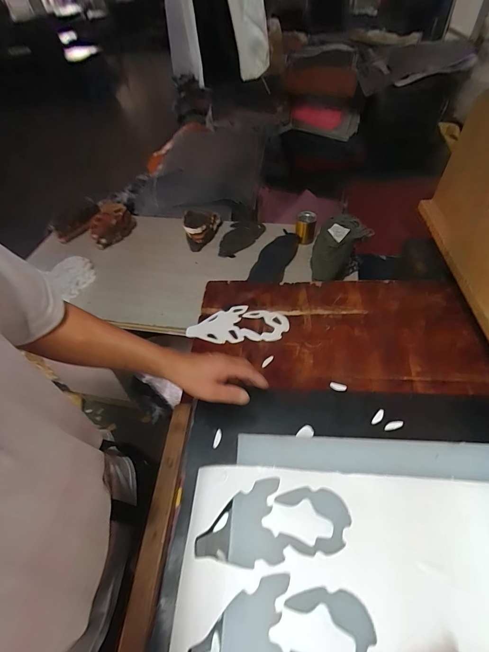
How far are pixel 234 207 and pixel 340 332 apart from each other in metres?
1.27

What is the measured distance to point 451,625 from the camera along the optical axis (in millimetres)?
366

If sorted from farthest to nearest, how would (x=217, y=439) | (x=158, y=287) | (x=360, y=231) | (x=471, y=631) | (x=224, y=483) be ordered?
(x=158, y=287) → (x=360, y=231) → (x=217, y=439) → (x=224, y=483) → (x=471, y=631)

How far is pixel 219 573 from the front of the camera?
0.43m

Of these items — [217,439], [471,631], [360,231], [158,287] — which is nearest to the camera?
[471,631]

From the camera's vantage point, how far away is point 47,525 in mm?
293

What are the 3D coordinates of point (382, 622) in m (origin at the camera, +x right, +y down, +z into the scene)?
(0.164, 0.353, 0.382)

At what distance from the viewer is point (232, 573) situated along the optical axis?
426 mm

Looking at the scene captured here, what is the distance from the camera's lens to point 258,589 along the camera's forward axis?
41.2cm

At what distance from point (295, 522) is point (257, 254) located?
884 millimetres

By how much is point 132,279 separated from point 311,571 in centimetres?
95.7

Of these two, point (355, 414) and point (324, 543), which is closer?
point (324, 543)

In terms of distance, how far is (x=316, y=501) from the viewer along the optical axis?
0.47m

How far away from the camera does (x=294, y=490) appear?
48.4 cm

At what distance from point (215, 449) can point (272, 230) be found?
91.3 centimetres

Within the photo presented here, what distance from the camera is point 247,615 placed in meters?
0.40

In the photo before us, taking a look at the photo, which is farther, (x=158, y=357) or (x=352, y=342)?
(x=352, y=342)

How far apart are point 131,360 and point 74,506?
0.645 feet

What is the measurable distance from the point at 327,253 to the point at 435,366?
418 millimetres

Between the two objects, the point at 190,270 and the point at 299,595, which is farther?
the point at 190,270

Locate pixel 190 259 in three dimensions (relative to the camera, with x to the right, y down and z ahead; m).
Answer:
(-0.192, -0.236, 1.146)

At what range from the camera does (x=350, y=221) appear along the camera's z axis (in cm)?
97.5

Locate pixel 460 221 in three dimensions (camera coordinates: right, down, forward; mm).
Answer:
(462, -222, 687)
